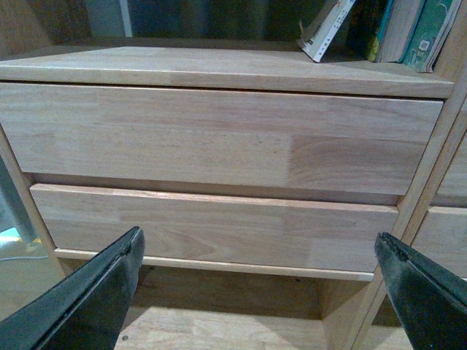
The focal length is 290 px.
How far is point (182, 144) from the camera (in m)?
0.382
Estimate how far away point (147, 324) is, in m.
0.756
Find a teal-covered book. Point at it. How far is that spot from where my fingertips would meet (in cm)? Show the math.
Where the fingertips would meet: pixel (258, 240), depth ≈ 10.2 cm
Teal-covered book: pixel (408, 30), depth ≈ 38.4 cm
Forward = object depth - fingertip depth = 38.4 - 10.2 = 28.2 cm
Right of the fingertips ≈ 22.5 cm
Down from the fingertips ≈ -21.8 cm
Distance = sqrt(forward^2 + right^2 + down^2) = sqrt(28.2^2 + 22.5^2 + (-21.8)^2) = 42.2 cm
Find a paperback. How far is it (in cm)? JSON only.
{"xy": [327, 30], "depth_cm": 38.4}
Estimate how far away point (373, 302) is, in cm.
52.9
